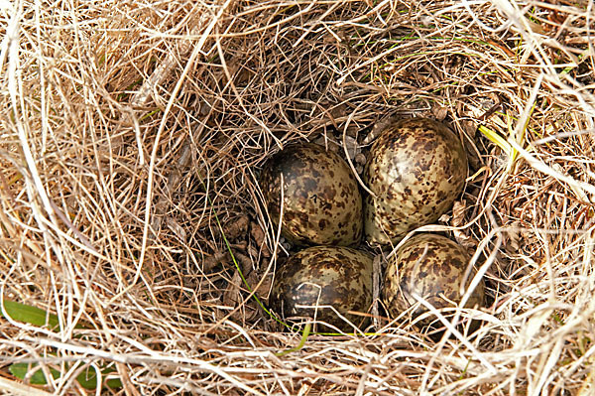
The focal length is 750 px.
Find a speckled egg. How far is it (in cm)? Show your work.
Position in the image: (412, 178)
Edge pixels: (374, 243), (442, 124)
Span in pixels = sqrt((442 - 374)**2 + (243 - 124)**2) = 137 px
Real span ~ 4.4 cm
Depth = focal length * real span / span in pixels = 750 * 4.4 / 137 = 24.1 cm
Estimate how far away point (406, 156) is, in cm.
23.8
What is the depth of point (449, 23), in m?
0.25
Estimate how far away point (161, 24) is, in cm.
22.6
